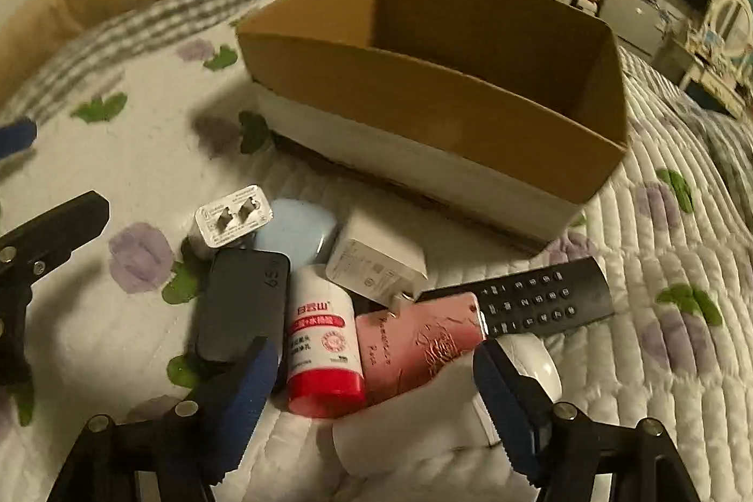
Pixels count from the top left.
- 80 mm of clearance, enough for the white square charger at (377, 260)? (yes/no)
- yes
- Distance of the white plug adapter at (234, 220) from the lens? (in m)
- around 0.154 m
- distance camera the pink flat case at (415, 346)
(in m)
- around 0.164 m
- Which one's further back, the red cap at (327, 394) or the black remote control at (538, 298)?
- the black remote control
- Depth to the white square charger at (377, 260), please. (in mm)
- around 164 mm
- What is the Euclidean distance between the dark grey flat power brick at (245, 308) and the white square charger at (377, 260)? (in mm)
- around 68 mm
